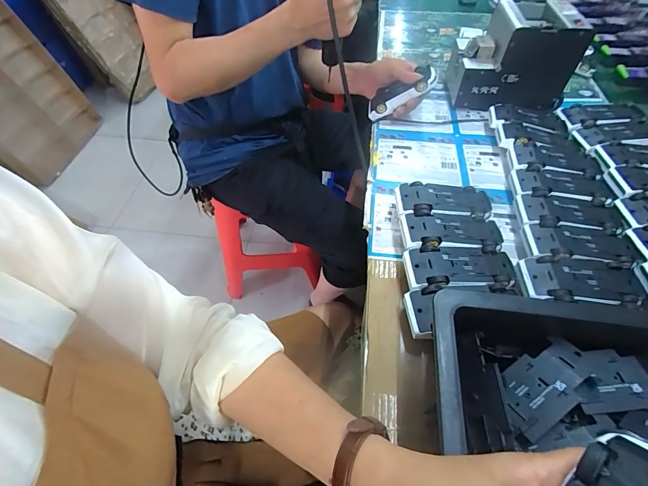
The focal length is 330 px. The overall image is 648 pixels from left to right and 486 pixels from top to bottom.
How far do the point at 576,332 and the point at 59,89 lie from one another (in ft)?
6.943

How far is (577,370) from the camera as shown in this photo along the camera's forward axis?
0.271 m

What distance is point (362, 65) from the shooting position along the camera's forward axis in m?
0.647

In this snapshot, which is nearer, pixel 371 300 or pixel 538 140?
pixel 371 300

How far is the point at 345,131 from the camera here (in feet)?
2.687

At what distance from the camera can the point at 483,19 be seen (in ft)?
2.841

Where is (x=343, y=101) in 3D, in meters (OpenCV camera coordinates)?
(0.090, -0.648, 1.501)

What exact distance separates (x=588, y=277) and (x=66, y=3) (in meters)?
2.326

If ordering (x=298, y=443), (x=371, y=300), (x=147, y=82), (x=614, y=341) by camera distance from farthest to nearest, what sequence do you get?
(x=147, y=82) → (x=371, y=300) → (x=614, y=341) → (x=298, y=443)

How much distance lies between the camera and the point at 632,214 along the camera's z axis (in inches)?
16.73

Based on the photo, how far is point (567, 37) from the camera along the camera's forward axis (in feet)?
1.661

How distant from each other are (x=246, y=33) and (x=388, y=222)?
0.372m

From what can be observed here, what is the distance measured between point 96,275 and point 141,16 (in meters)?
0.502

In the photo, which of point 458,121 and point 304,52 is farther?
point 304,52

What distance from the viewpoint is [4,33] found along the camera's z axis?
4.628 ft

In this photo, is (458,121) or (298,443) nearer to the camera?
(298,443)

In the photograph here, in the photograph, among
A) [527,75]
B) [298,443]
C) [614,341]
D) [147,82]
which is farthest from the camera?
[147,82]

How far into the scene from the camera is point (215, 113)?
671 millimetres

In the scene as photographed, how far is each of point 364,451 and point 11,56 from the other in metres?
2.053

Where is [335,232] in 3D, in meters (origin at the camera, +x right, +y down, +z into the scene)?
(0.025, -0.022, 0.697)

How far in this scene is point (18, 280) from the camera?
0.190 metres

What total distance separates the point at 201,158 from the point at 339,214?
1.086 feet

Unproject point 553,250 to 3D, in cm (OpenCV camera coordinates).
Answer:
(27.1, 0.9, 38.7)
